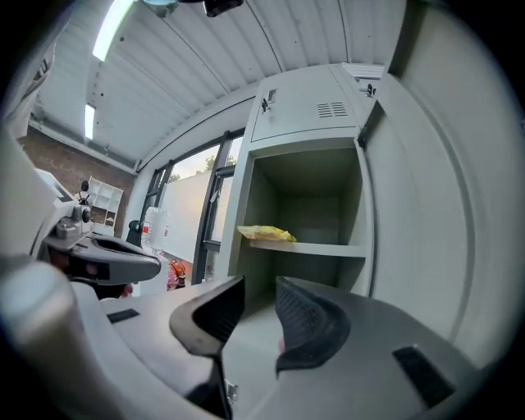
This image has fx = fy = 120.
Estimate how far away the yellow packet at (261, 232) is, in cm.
23.8
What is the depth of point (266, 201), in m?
0.426
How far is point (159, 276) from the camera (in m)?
0.889
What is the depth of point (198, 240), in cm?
123.1
